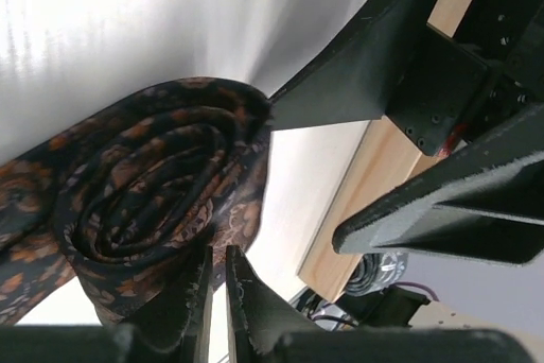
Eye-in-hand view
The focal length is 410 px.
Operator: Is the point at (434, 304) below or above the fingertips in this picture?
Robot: below
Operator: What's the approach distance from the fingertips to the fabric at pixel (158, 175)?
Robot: 10mm
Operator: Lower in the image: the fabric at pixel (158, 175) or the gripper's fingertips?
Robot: the gripper's fingertips
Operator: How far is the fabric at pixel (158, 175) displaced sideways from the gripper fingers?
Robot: left: 19mm
